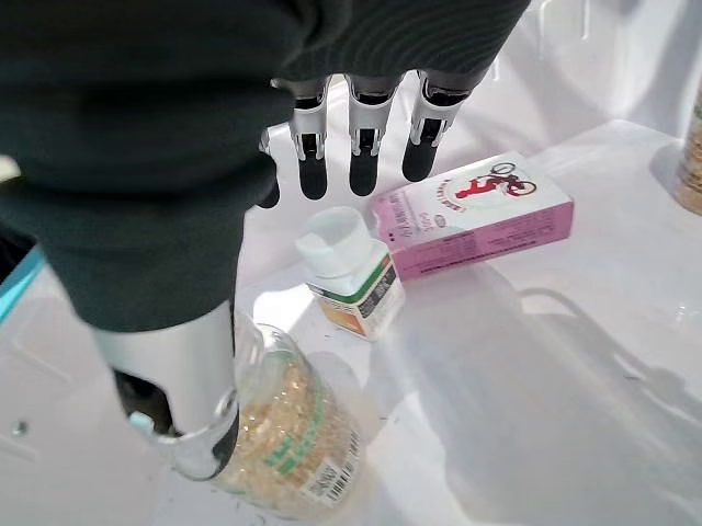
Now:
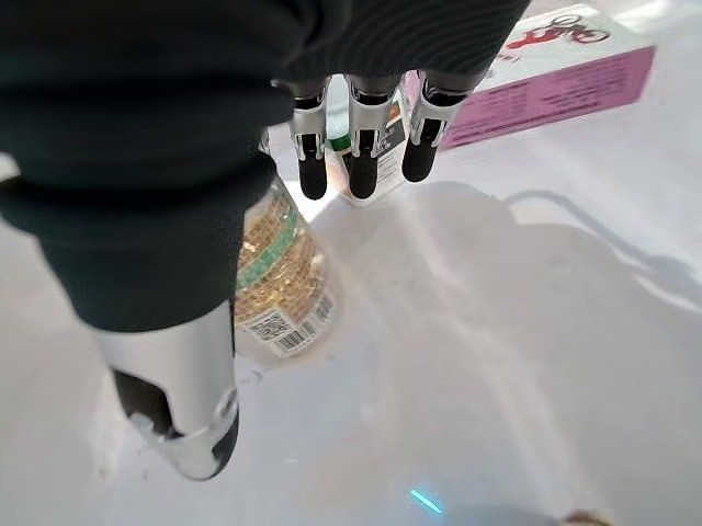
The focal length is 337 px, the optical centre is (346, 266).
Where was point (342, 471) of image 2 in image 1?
out of view
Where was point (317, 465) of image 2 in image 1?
out of view
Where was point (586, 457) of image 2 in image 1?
out of view
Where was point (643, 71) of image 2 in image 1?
[568, 219]
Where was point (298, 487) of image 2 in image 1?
out of view
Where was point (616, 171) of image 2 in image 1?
[555, 309]
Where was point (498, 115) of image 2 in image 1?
[454, 253]
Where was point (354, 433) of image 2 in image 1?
out of view
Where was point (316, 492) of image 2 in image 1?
out of view
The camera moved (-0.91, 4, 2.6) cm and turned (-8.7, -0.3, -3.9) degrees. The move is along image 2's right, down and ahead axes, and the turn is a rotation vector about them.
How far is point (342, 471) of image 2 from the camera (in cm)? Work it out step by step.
Match in image 1: out of view, so can't triangulate
Depth by eye ≈ 10.2 cm
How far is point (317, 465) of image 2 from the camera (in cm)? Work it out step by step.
Match in image 1: out of view, so can't triangulate
Depth by eye ≈ 10.6 cm
